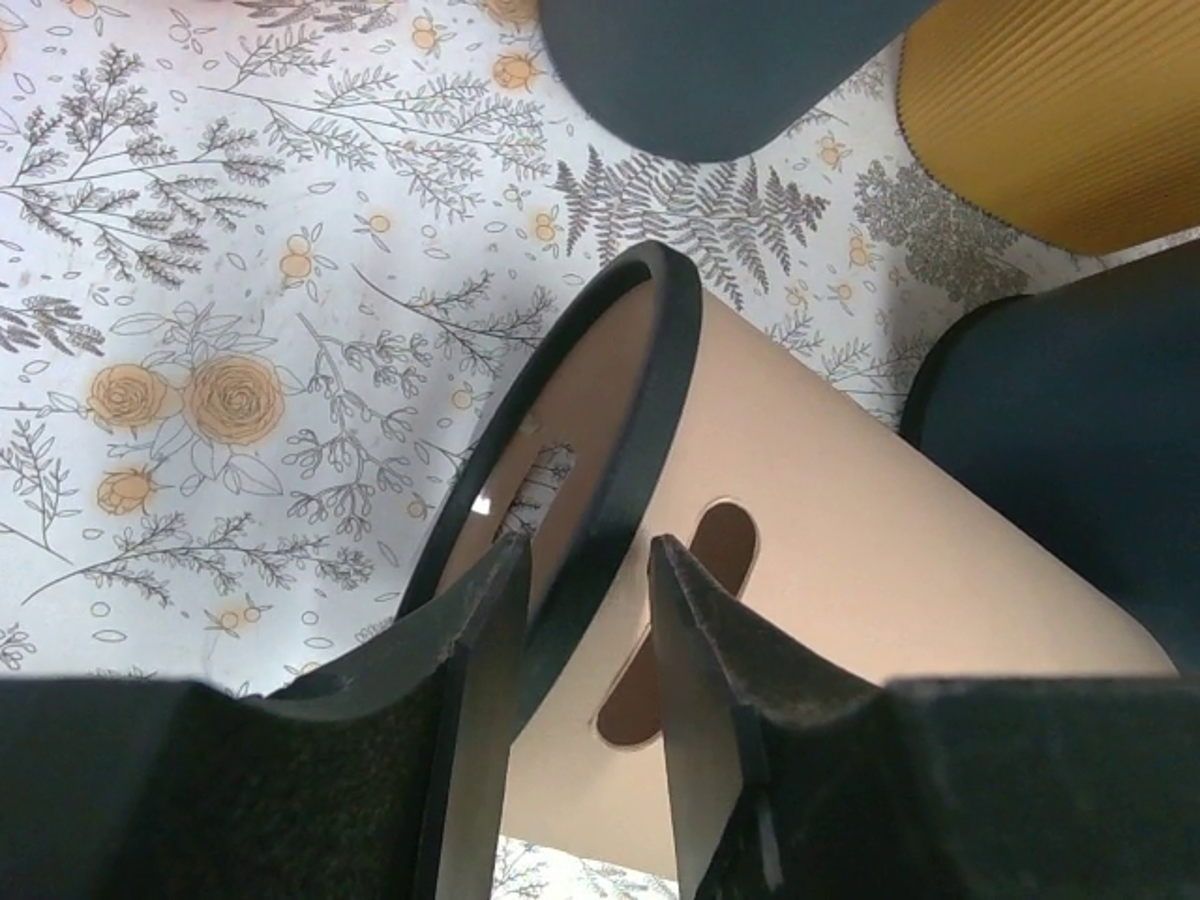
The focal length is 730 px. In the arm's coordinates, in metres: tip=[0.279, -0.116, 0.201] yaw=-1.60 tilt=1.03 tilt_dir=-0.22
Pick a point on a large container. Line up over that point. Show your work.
Large container: pixel (709, 441)
Where the gripper would land: (585, 551)
Offset right in the picture: about 0.033 m
Offset up in the picture: about 0.026 m
Picture right, in the arm's axes = (cos(yaw), sin(yaw)) = (cos(-1.60), sin(-1.60)) = (-0.029, -1.000)
Picture up, in the arm's axes = (-sin(yaw), cos(yaw)) = (1.000, -0.029)
Move = offset right * picture right + offset up * picture up = 0.033 * (-0.029, -1.000) + 0.026 * (1.000, -0.029) = (0.025, -0.034) m
Target = tip + move = (0.279, -0.116) + (0.025, -0.034) = (0.304, -0.150) m
Distance to move = sqrt(0.025^2 + (-0.034)^2) = 0.042 m
Lined up already (within 0.02 m)? 0.042 >= 0.02, so no
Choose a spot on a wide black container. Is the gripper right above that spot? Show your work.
Wide black container: pixel (694, 79)
Where the gripper would land: (585, 551)
Offset right in the picture: about 0.084 m
Offset up in the picture: about 0.204 m
Picture right, in the arm's axes = (cos(yaw), sin(yaw)) = (cos(-1.60), sin(-1.60)) = (-0.029, -1.000)
Picture up, in the arm's axes = (-sin(yaw), cos(yaw)) = (1.000, -0.029)
Move = offset right * picture right + offset up * picture up = 0.084 * (-0.029, -1.000) + 0.204 * (1.000, -0.029) = (0.202, -0.090) m
Target = tip + move = (0.279, -0.116) + (0.202, -0.090) = (0.481, -0.206) m
Distance to move = sqrt(0.202^2 + (-0.090)^2) = 0.221 m
Lined up (within 0.02 m)? 0.221 >= 0.02, so no
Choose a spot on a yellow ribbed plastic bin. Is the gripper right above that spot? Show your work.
Yellow ribbed plastic bin: pixel (1052, 111)
Where the gripper would land: (585, 551)
Offset right in the picture: about 0.269 m
Offset up in the picture: about 0.216 m
Picture right, in the arm's axes = (cos(yaw), sin(yaw)) = (cos(-1.60), sin(-1.60)) = (-0.029, -1.000)
Picture up, in the arm's axes = (-sin(yaw), cos(yaw)) = (1.000, -0.029)
Move = offset right * picture right + offset up * picture up = 0.269 * (-0.029, -1.000) + 0.216 * (1.000, -0.029) = (0.208, -0.275) m
Target = tip + move = (0.279, -0.116) + (0.208, -0.275) = (0.487, -0.391) m
Distance to move = sqrt(0.208^2 + (-0.275)^2) = 0.345 m
Lined up (within 0.02 m)? 0.345 >= 0.02, so no
